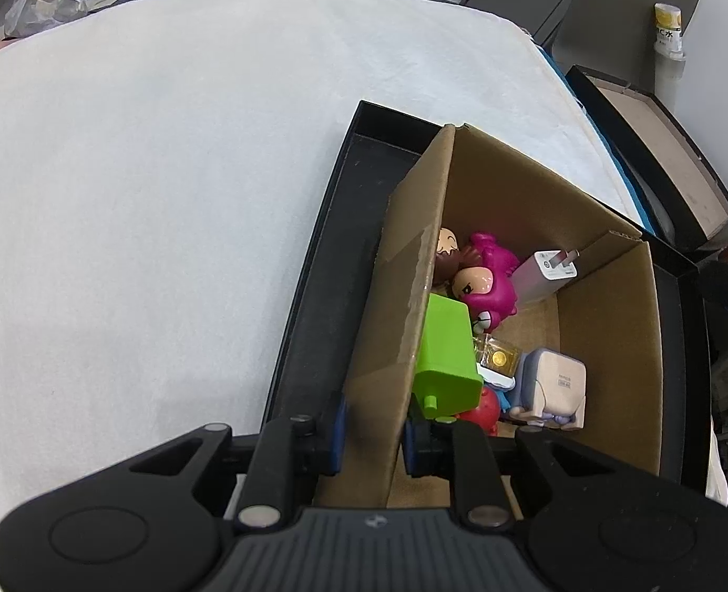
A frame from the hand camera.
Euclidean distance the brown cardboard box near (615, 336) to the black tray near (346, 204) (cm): 18.4
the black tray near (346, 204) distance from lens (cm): 24.4
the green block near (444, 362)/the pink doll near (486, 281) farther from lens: pink doll
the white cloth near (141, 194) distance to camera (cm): 21.0
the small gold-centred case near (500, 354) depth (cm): 19.8
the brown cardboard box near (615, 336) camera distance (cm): 19.3
